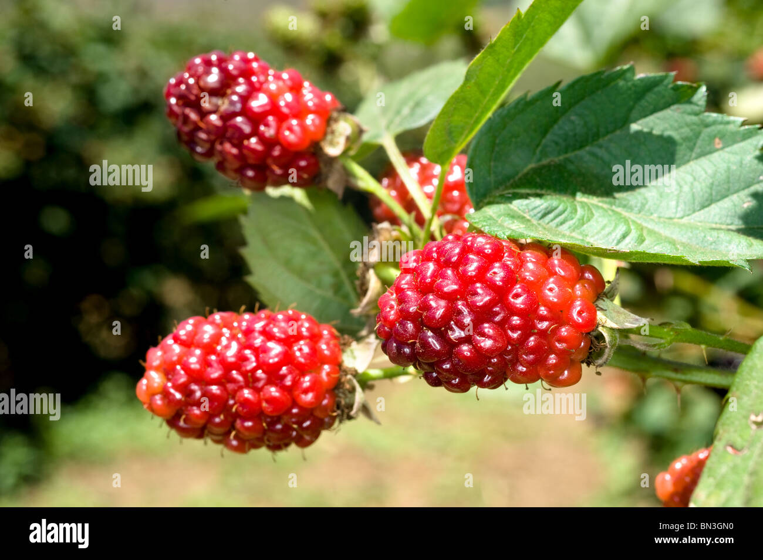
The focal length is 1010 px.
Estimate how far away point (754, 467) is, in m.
0.098
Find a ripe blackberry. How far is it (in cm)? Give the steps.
Position in the image: (489, 312)
Endpoints: (376, 317), (596, 312)
Apparent span = sqrt((596 - 376)**2 + (317 - 312)**2) = 220 px
Physical span ~ 2.3 cm
Distance = focal length * physical span / apparent span = 1010 * 2.3 / 220 = 10.6 cm
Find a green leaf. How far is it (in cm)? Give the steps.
Position in the image: (304, 254)
Endpoints: (270, 191), (348, 333)
Apparent span = sqrt((348 - 270)**2 + (333 - 191)**2) = 162 px
Physical span ~ 2.4 cm
Distance = focal length * physical span / apparent span = 1010 * 2.4 / 162 = 15.0 cm
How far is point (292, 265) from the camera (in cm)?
14.8
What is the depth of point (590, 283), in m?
0.108
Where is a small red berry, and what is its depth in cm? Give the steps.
Position in the image: (429, 186)
Endpoints: (372, 196), (468, 194)
Apparent span = sqrt((468 - 372)**2 + (196 - 194)**2) = 96 px
Physical span ~ 1.3 cm
Distance = focal length * physical span / apparent span = 1010 * 1.3 / 96 = 13.7 cm
